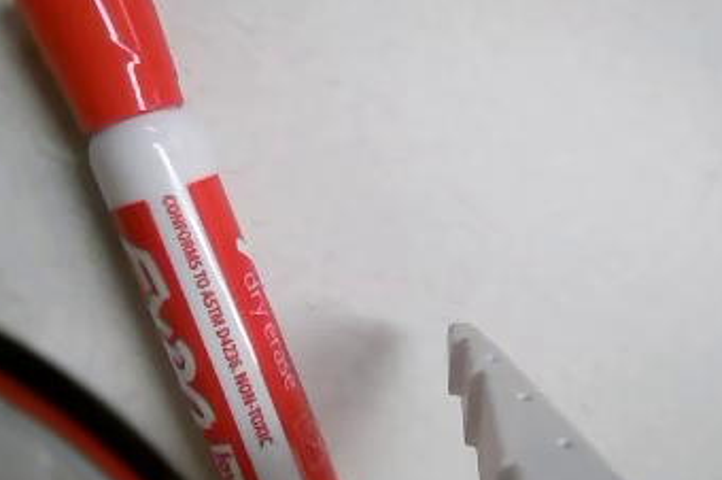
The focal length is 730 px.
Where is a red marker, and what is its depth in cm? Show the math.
Pixel: (198, 302)
Edges: (151, 312), (255, 268)
Apparent size = sqrt((255 - 151)^2 + (312 - 268)^2) = 113 px
Actual size ≈ 2.0 cm
Distance = focal length * actual size / apparent size = 730 * 2.0 / 113 = 12.9 cm
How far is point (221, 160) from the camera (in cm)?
15.1
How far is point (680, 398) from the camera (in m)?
0.189
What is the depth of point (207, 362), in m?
0.133
